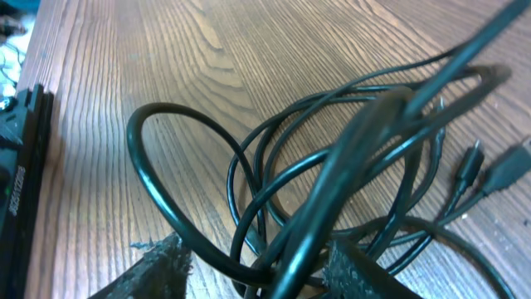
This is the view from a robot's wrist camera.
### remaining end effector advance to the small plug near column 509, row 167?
about 64mm

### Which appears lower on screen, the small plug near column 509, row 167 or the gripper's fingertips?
the gripper's fingertips

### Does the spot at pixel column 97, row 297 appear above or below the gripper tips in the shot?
below

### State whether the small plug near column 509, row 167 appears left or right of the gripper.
right

